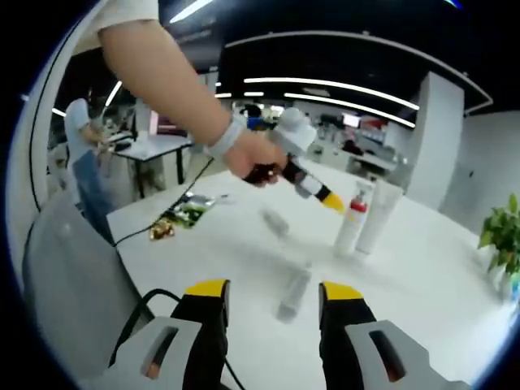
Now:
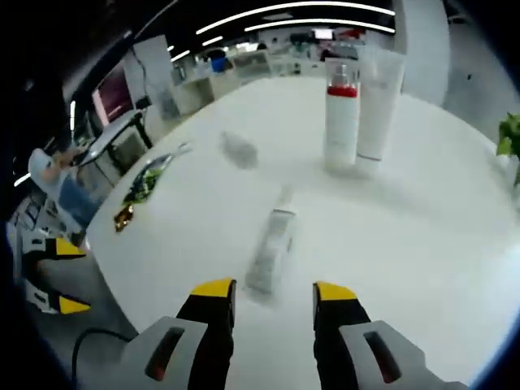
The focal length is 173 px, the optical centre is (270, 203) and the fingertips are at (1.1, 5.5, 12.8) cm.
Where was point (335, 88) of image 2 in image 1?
[354, 204]
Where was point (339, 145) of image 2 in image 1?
[347, 240]
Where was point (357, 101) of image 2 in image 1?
[365, 215]
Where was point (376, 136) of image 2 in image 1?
[371, 238]
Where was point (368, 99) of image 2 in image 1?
[372, 215]
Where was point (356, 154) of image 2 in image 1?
[355, 248]
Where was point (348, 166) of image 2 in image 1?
[349, 255]
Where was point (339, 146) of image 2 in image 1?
[347, 241]
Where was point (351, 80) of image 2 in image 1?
[365, 200]
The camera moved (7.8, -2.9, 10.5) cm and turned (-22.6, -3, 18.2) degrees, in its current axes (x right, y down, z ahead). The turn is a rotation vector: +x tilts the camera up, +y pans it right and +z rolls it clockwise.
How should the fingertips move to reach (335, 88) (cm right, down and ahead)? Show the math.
Match in image 1: (354, 204)
Lens distortion: too large to triangulate
Depth by eye: about 15.6 cm
Right of the camera: about 7.4 cm
Down from the camera: about -13.3 cm
From the fingertips = (right, down, depth) - fingertips = (7.4, -13.3, 15.6) - (1.1, 5.5, 12.8) = (6.3, -18.8, 2.8) cm
Is that point where the fingertips would close? no
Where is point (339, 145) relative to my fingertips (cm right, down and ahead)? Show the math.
Match in image 1: (347, 240)
Lens distortion: too large to triangulate
Depth by eye: about 20.9 cm
Right of the camera: about 9.2 cm
Down from the camera: about -7.7 cm
From the fingertips = (right, down, depth) - fingertips = (9.2, -7.7, 20.9) - (1.1, 5.5, 12.8) = (8.1, -13.2, 8.1) cm
Is that point where the fingertips would close? no
